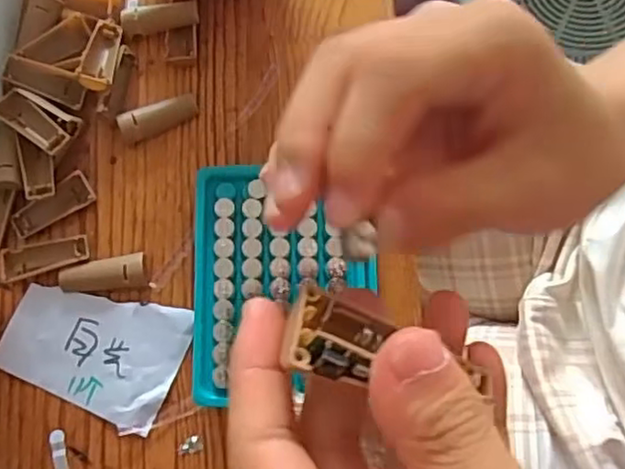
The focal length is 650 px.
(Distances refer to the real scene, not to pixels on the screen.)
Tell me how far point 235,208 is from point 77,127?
0.110 m

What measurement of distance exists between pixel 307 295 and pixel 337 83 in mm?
51

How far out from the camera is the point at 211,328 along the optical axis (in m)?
0.356

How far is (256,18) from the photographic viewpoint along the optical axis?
41.6 cm

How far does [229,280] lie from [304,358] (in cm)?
22.3

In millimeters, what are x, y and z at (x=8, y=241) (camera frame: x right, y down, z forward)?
(-179, 4, 371)

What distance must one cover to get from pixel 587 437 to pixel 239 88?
280 millimetres

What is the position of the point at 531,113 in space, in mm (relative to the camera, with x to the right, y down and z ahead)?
(54, -30, 165)

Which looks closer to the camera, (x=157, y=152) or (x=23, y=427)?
(x=23, y=427)

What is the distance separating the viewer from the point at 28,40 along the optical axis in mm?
384

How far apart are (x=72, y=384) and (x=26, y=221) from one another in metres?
0.098

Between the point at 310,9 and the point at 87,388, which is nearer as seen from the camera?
the point at 87,388

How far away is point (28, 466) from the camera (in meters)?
0.354

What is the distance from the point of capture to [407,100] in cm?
15.0

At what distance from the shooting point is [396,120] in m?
0.149

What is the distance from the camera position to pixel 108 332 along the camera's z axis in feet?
1.210

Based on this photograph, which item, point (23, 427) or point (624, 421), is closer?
point (23, 427)

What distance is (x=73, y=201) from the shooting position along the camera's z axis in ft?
1.255

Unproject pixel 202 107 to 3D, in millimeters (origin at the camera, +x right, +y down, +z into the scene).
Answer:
(-70, -80, 401)

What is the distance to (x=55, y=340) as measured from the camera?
366mm

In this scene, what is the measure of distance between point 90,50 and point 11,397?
210 mm
